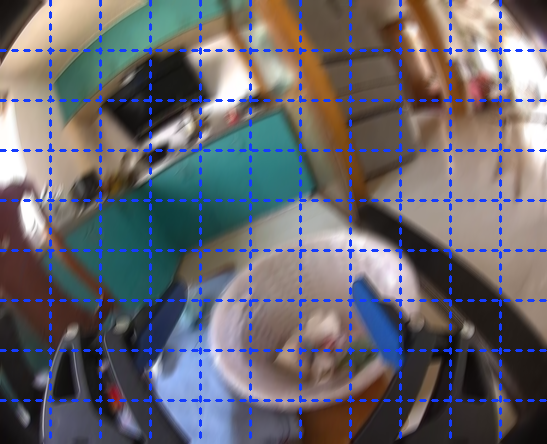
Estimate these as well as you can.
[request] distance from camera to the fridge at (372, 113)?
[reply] 1312 mm
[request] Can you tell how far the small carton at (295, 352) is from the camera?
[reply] 328 mm
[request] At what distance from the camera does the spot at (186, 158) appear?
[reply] 1427 mm
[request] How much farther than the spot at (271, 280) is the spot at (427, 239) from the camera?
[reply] 414 mm
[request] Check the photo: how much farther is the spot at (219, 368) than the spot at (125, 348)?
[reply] 147 mm
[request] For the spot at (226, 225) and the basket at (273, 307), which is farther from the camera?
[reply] The spot at (226, 225)
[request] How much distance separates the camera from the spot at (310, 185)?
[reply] 1663 mm
